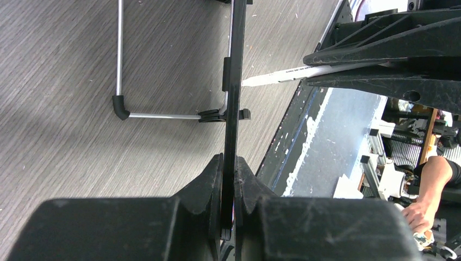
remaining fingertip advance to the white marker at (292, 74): 85 mm.
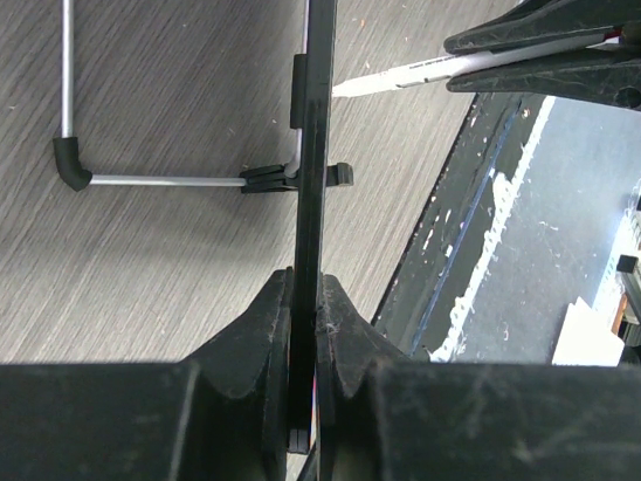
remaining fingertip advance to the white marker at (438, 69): 118 mm.
